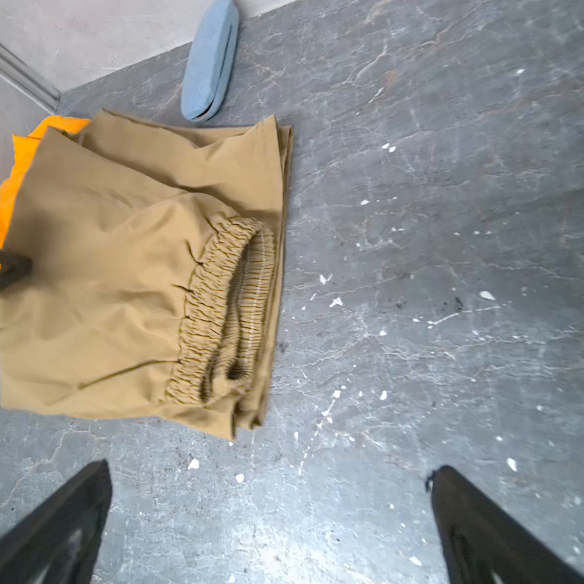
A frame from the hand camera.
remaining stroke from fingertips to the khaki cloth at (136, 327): 204 mm
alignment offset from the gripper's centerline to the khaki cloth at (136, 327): left by 124 mm, down by 81 mm
